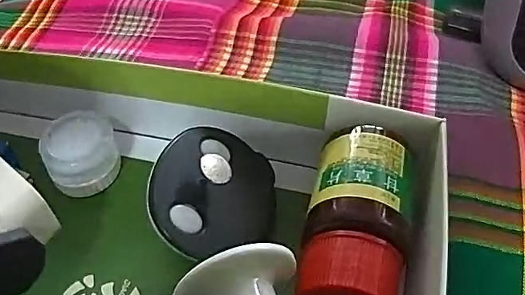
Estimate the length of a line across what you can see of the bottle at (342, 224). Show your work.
Physical size ≈ 2.9 cm
Edge pixels: (306, 220), (411, 234)
Size in the image = √((411 - 306)² + (234 - 220)²) = 106 px
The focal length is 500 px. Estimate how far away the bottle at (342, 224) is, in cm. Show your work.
Distance from the camera = focal length × physical size / size in the image = 500 × 2.9 / 106 = 13.7 cm
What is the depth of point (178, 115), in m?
0.168
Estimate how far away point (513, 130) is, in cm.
19.0
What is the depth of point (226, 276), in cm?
11.6
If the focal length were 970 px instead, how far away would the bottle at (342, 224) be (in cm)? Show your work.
Distance from the camera = focal length × physical size / size in the image = 970 × 2.9 / 106 = 26.5 cm
